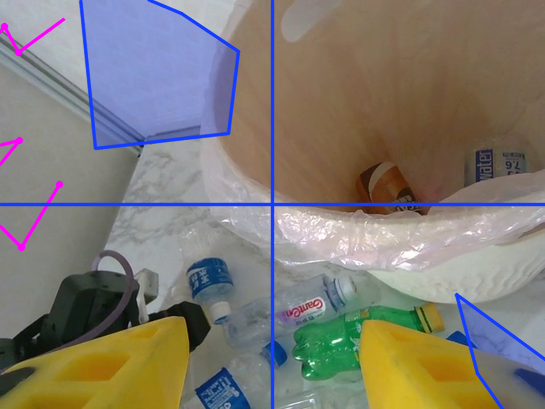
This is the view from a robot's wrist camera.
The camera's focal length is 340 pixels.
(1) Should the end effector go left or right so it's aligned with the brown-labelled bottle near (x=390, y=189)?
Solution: Right.
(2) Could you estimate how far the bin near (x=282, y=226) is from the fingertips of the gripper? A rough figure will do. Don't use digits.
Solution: Eighty millimetres.
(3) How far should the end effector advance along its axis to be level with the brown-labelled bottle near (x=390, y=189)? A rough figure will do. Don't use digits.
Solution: Three hundred two millimetres.
